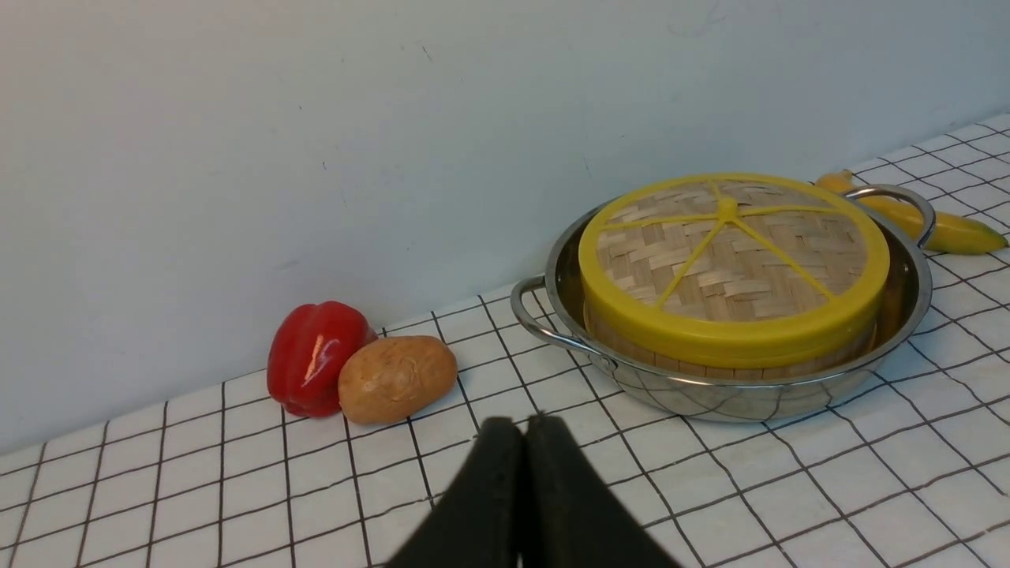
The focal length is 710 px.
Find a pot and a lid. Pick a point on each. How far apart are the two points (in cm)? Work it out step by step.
Pot: at (696, 397), depth ~ 45.8 cm
Lid: at (735, 261), depth ~ 49.0 cm
Difference in the image plane ~ 9.5 cm
Depth difference = 49.0 - 45.8 = 3.2 cm
Total distance = sqrt(difference in the image plane**2 + depth difference**2) = sqrt(9.5**2 + 3.2**2) = 10.0 cm
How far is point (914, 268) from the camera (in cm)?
50.8
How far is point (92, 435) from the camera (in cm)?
58.1
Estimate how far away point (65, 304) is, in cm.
55.2
